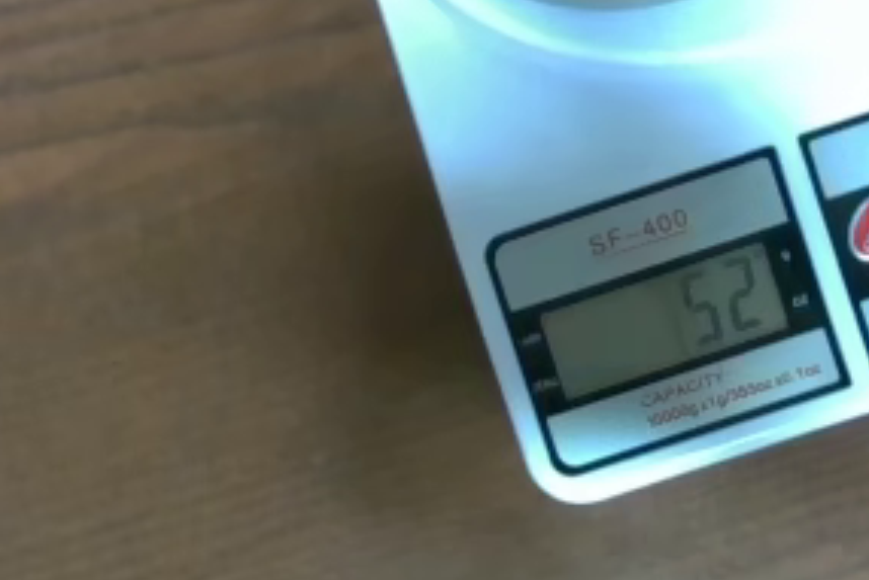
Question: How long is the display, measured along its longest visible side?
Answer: The real-world length of the display comes to approximately 2.0 inches.

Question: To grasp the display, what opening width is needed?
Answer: The true width of the display is 0.8 inches.

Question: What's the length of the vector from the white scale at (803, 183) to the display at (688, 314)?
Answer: Taking depth into account, the white scale at (803, 183) and the display at (688, 314) are 1.5 inches apart.

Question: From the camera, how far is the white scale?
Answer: Relative to the camera, the white scale sits at a depth of 8.5 inches.

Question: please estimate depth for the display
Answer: The display lies at roughly 8.5 inches from the camera.

